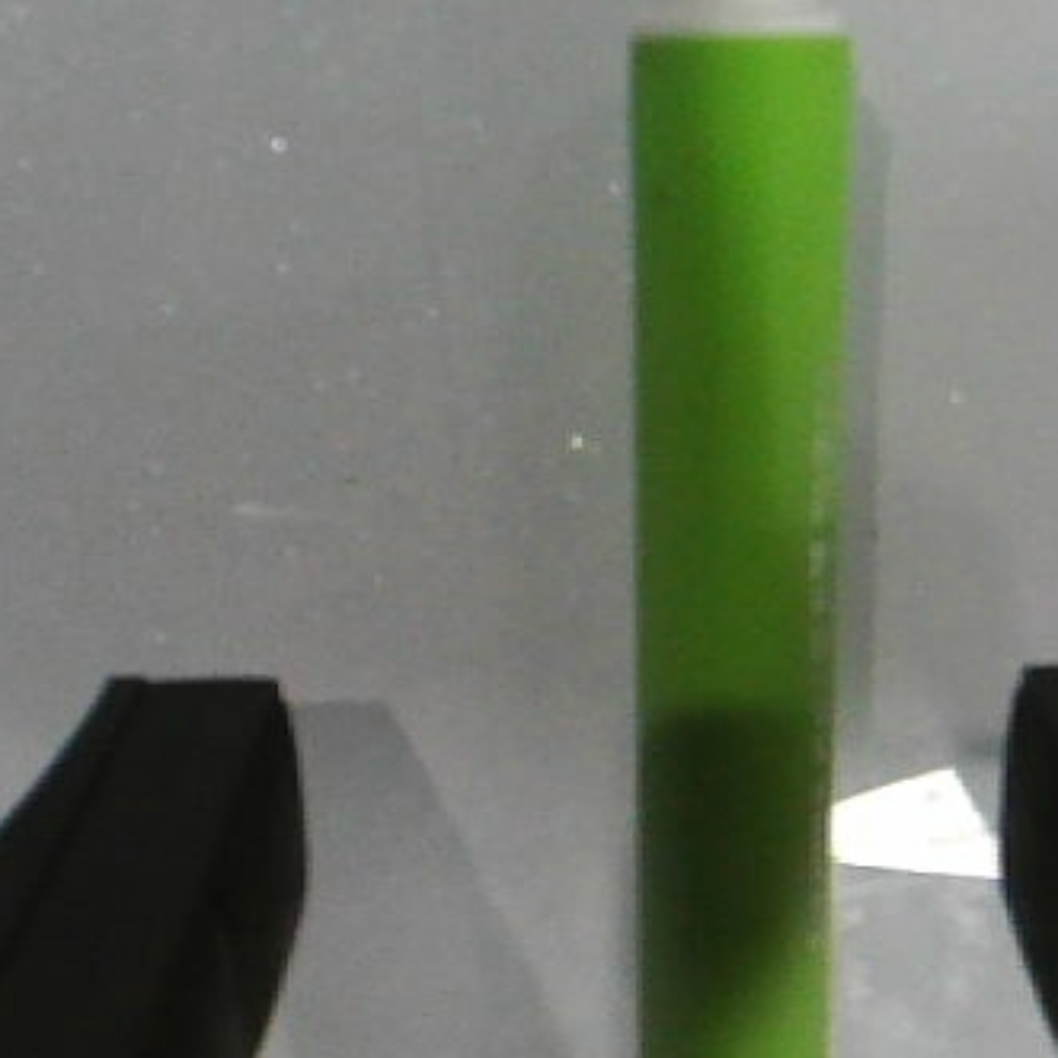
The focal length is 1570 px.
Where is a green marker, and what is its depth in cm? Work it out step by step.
Position in the image: (743, 65)
Edges: (640, 560), (835, 560)
Span in pixels = 835 − 640 = 195 px
True span ≈ 1.4 cm
Distance from the camera = focal length × true span ÷ span in pixels = 1570 × 1.4 ÷ 195 = 11.3 cm
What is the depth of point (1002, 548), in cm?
12.5
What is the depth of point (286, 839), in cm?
10.7
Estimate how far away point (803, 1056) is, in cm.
11.9
